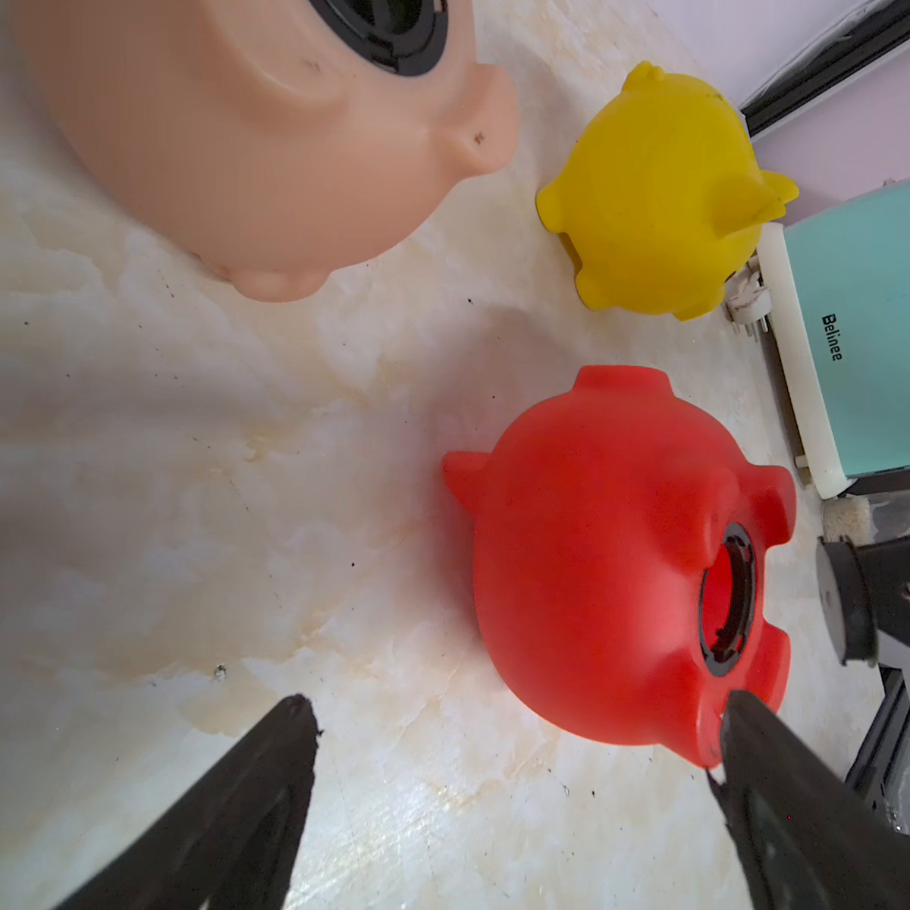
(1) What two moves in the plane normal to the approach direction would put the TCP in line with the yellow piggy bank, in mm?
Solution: right by 70 / up by 73
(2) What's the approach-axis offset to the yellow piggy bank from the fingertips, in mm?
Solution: 212
